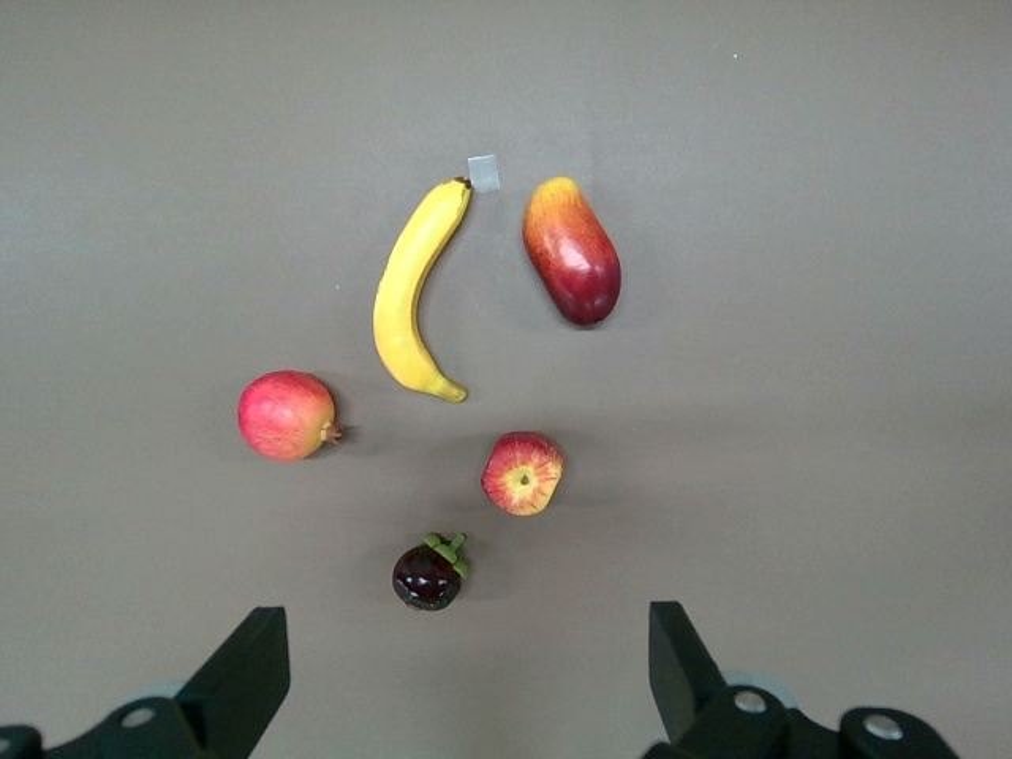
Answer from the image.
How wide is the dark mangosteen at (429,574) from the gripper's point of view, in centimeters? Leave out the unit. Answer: 6.4
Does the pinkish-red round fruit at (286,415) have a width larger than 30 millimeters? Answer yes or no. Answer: Yes
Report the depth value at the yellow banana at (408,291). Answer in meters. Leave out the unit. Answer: 0.510
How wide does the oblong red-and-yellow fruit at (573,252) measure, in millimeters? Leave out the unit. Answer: 64
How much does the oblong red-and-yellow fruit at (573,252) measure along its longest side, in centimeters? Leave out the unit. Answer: 11.5
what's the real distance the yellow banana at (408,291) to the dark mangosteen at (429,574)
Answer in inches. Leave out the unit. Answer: 9.6
